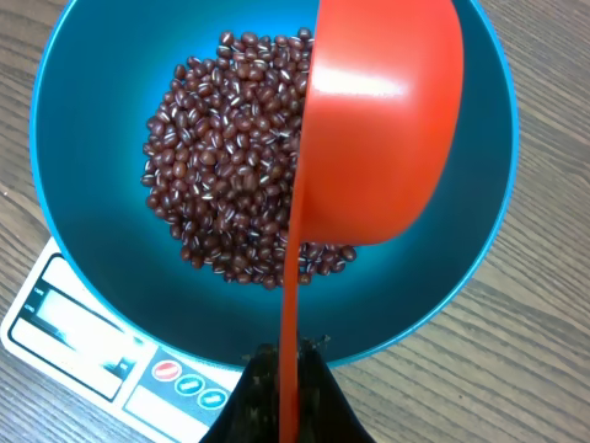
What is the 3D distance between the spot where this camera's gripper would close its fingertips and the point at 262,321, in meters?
0.07

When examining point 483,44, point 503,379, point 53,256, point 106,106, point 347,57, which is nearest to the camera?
point 347,57

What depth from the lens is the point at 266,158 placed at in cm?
17.8

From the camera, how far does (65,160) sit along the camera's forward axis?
145 mm

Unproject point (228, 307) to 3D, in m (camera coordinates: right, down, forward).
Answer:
(-0.028, 0.036, 0.170)

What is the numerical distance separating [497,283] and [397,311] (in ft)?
0.41

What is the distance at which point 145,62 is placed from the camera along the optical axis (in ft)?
0.57

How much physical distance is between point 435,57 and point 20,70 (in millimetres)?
248

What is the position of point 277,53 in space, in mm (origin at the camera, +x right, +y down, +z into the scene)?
(-8, -80, 189)

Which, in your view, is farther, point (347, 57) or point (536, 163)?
point (536, 163)

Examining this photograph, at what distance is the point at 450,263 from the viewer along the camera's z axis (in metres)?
0.14

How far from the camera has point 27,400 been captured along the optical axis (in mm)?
225

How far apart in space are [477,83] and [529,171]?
0.12 metres

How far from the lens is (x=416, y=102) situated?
9.6 centimetres

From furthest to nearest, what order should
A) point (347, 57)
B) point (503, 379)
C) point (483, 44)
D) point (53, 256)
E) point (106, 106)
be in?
point (503, 379) > point (53, 256) > point (106, 106) > point (483, 44) > point (347, 57)

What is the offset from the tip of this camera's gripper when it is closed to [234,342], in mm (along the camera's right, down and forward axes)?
(-22, 10, 51)

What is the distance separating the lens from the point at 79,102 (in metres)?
0.15

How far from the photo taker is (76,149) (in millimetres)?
151

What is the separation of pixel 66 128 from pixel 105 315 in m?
0.11

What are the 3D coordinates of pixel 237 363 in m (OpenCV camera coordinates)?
(-0.019, 0.047, 0.131)

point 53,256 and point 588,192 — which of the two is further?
point 588,192

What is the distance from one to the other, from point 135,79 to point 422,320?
153 mm

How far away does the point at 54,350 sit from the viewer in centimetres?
21.2

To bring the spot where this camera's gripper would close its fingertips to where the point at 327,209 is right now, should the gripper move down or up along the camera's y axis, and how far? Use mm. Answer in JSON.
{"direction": "up", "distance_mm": 37}

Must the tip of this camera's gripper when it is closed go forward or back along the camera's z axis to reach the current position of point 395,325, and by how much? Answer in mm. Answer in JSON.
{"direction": "forward", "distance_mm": 43}

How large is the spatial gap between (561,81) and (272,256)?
21.5 centimetres

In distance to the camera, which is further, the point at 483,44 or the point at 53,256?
the point at 53,256
